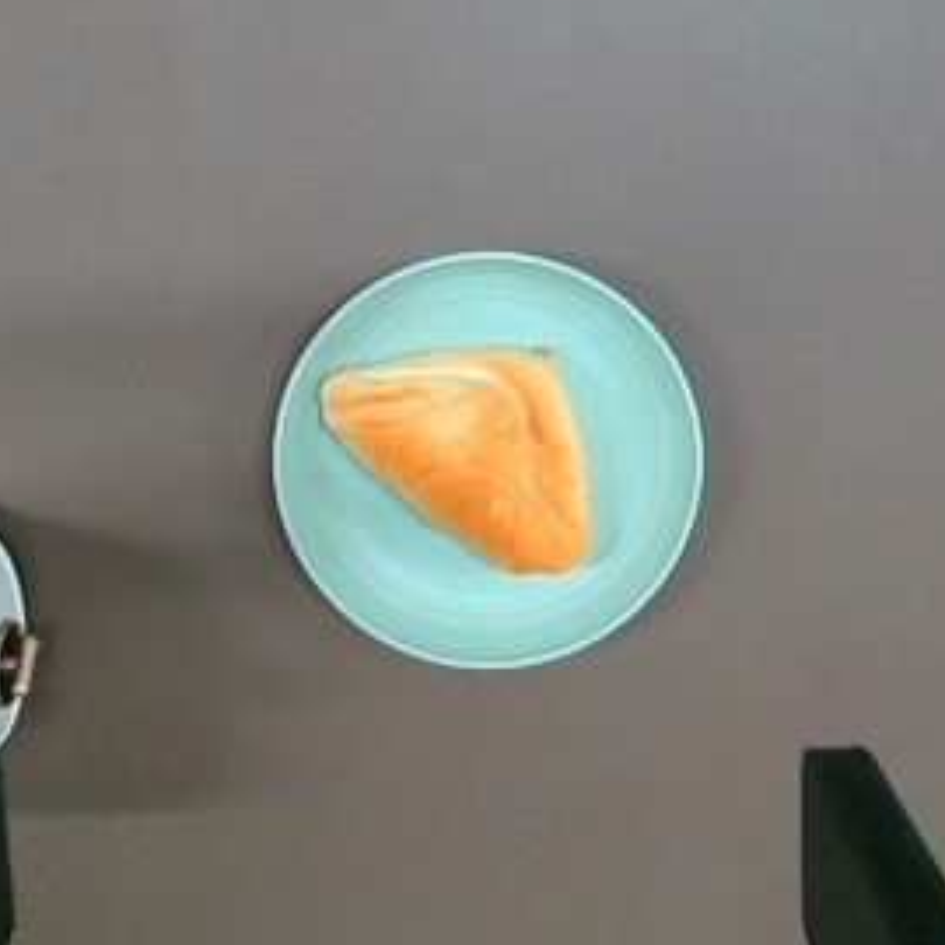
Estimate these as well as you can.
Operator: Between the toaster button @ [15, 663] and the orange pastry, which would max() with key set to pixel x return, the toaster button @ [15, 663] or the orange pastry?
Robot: The orange pastry
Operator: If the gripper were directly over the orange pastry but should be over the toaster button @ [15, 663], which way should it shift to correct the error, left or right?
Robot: Left
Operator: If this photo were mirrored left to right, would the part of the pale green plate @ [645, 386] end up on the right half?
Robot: No
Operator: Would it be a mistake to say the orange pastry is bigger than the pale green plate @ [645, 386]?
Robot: Yes
